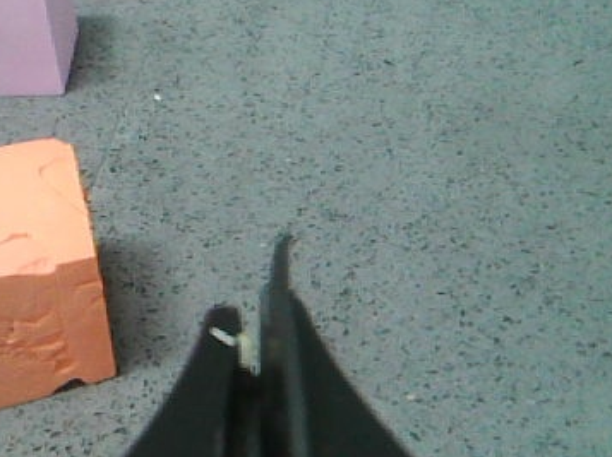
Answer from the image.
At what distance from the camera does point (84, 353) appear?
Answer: From where the picture was taken, point (84, 353) is about 27.1 cm away.
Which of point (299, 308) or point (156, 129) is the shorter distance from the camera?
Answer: Of point (299, 308) and point (156, 129), the shallower in depth is point (299, 308).
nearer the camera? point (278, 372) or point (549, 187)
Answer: Weighing point (278, 372) against point (549, 187) for camera distance, the nearer is point (278, 372).
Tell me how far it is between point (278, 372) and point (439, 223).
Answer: The estimated distance from point (439, 223) to point (278, 372) is 25.5 cm.
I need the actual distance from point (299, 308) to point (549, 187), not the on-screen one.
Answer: The distance separating point (299, 308) and point (549, 187) is roughly 27.0 cm.
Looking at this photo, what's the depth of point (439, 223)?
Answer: The picture puts point (439, 223) at a depth of 34.4 cm.
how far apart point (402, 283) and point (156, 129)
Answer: In the real scene, point (402, 283) and point (156, 129) are separated by 13.5 cm, point to point.
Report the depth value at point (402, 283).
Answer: The estimated depth of point (402, 283) from the camera is 32.0 cm.
